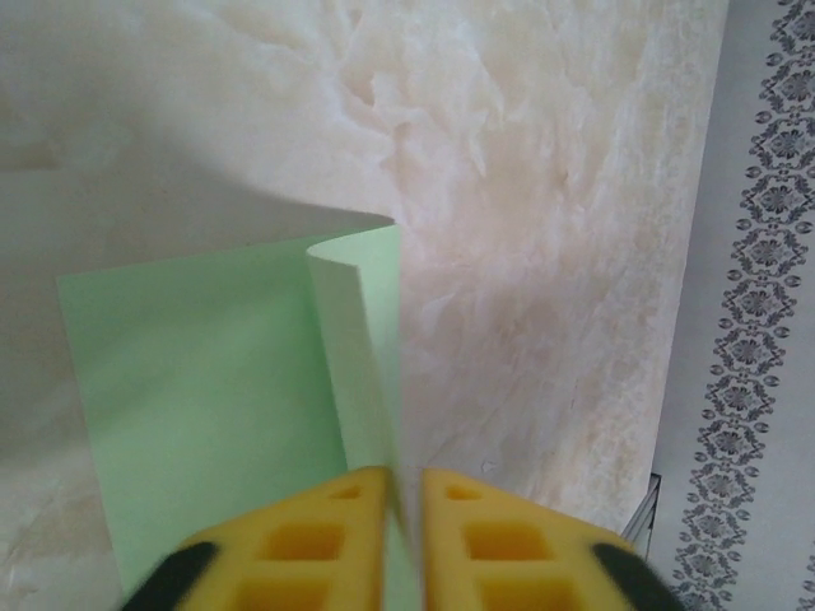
Work out how far left or right the paper at (219,414) is from the claw.
A: left: 0.046 m
B: right: 0.046 m
Answer: A
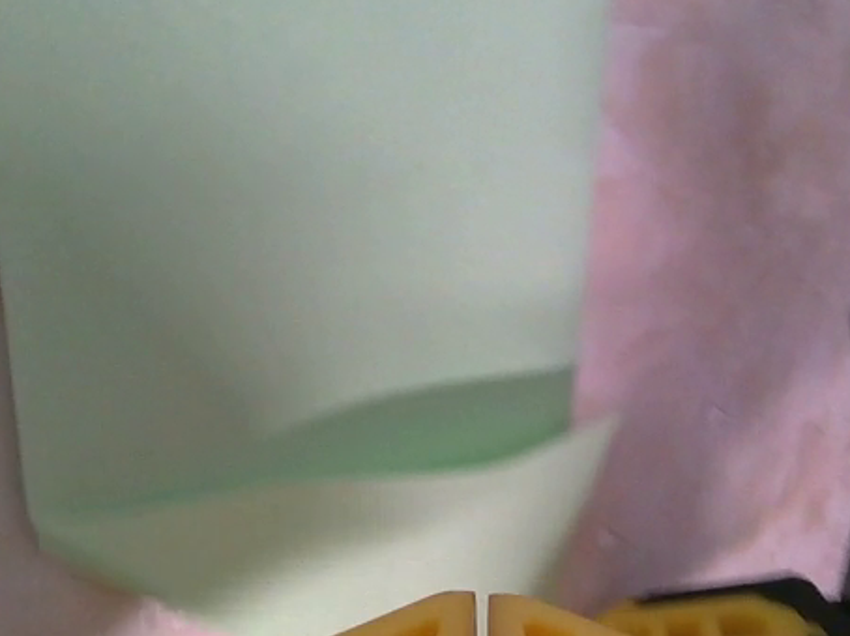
Work out how far left or right the paper at (287,139) is from the claw.
A: left: 0.025 m
B: right: 0.025 m
Answer: A
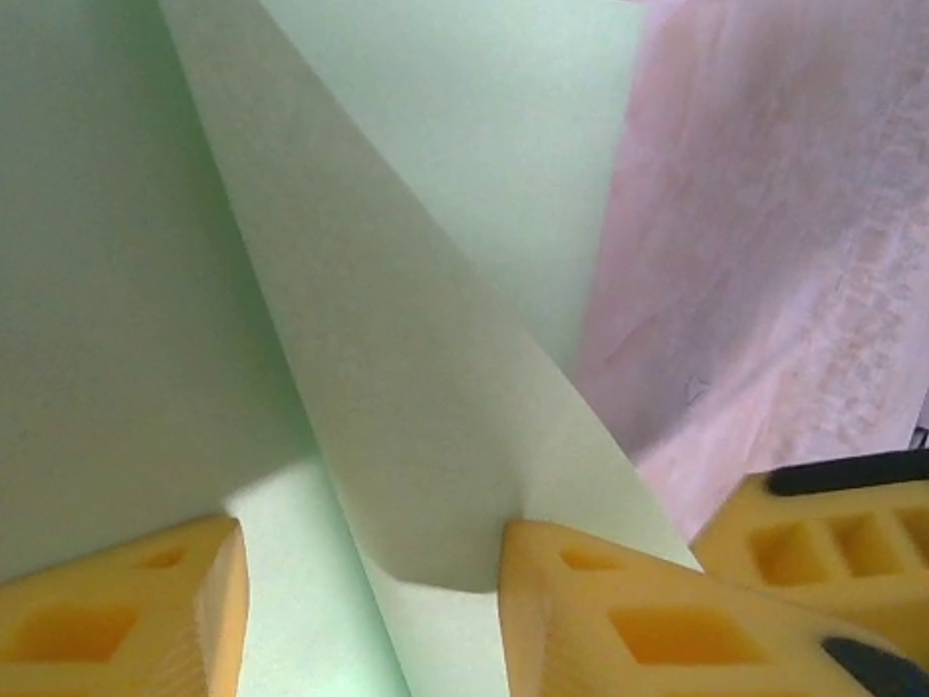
Work out how far left or right the light-green paper sheet at (286,185) is from the claw. I need it in metres.
Answer: left: 0.008 m
